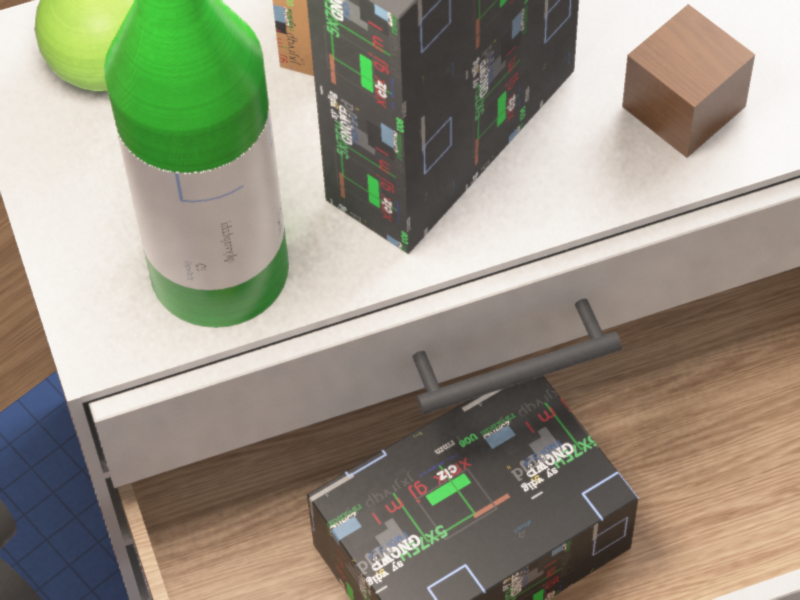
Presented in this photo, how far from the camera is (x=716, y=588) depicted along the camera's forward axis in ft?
4.46

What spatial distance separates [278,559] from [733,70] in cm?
39.1

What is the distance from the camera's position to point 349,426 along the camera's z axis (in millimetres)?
1419

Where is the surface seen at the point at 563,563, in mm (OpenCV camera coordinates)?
(93, 150, 1324)

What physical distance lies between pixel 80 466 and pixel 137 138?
2.170 ft

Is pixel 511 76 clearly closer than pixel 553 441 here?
Yes

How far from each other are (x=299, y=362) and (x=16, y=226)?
0.18 m

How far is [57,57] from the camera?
1.29m

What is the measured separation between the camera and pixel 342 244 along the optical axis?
127.3 centimetres

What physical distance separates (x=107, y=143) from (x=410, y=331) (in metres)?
0.20

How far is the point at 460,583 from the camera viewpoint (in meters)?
1.29

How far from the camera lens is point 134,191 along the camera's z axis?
3.820 feet

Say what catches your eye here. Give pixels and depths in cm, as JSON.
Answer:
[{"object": "cube", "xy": [687, 80], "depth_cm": 126.2}]

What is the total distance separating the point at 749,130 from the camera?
130.4cm

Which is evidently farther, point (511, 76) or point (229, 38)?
point (511, 76)

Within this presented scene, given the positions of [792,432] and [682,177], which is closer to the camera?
[682,177]

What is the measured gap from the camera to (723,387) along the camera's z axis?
4.679 ft

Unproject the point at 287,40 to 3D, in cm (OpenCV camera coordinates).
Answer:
(-6.3, -14.6, 130.8)
